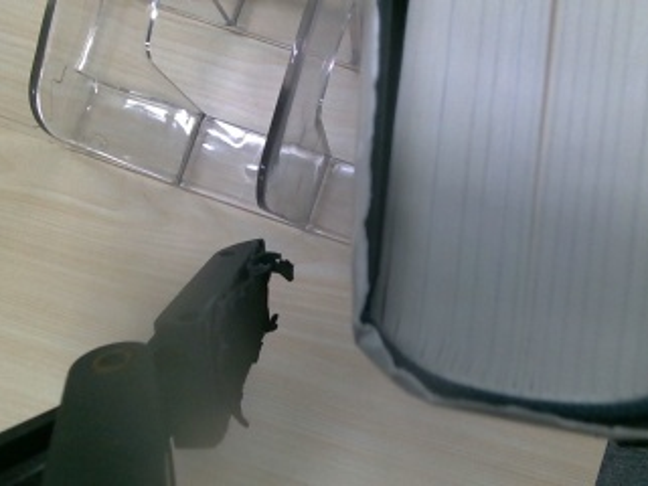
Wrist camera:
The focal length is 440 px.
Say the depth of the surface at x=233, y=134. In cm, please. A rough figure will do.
27

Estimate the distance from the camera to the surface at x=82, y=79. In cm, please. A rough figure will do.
28

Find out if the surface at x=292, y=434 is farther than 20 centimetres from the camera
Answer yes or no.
Yes.

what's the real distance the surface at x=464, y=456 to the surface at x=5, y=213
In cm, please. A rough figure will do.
32

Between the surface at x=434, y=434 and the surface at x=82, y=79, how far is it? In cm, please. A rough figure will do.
30

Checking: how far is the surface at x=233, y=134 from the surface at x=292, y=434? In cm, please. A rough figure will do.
18

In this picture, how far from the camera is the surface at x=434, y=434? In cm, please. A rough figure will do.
26

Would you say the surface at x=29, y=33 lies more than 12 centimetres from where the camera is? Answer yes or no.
Yes.

